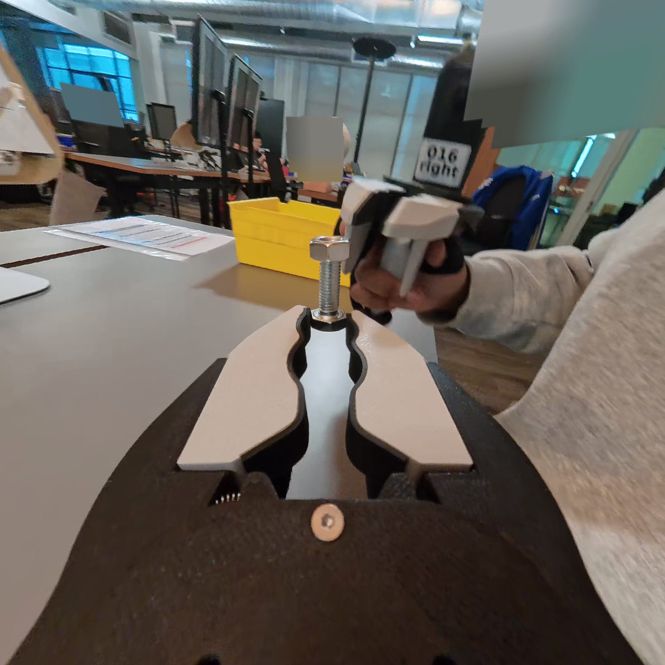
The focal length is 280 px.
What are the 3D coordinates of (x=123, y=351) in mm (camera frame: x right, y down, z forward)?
(-202, 18, 269)

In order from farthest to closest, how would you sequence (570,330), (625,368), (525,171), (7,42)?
(7,42), (525,171), (570,330), (625,368)

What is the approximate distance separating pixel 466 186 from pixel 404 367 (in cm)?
282.1

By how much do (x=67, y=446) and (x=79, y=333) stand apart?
0.489 feet

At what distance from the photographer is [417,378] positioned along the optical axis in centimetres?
8.7

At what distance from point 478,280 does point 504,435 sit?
0.23m

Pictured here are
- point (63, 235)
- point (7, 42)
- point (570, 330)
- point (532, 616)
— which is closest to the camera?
point (532, 616)

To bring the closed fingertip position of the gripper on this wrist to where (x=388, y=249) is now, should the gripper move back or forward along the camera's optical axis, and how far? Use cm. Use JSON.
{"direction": "forward", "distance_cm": 7.5}

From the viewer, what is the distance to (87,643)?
0.04m

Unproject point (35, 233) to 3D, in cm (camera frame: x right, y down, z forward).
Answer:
(-54.4, -18.2, 51.1)

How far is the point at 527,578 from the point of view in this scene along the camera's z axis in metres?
0.04

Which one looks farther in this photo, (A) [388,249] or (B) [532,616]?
(A) [388,249]

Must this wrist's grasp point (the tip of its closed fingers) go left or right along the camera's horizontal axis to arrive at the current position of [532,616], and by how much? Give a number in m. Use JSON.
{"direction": "right", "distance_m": 0.030}

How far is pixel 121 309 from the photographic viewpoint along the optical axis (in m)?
0.33

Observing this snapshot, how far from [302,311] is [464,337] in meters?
2.14

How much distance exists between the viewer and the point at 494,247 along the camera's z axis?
81.85 inches

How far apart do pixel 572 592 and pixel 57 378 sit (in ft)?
1.05

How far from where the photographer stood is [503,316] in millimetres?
286

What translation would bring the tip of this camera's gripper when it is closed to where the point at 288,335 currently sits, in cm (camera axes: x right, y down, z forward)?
(-1.5, 1.0, -3.8)

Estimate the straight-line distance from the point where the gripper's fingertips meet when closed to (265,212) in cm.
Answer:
38.5

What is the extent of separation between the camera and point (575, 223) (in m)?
3.25

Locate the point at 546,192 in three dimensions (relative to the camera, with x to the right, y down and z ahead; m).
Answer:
(1.418, -0.929, 1.850)

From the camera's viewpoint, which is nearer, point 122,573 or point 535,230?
point 122,573

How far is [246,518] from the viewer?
0.166 ft

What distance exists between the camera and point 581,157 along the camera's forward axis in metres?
4.23

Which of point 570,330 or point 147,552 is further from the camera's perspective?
point 570,330

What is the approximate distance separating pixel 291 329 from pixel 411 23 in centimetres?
556.5
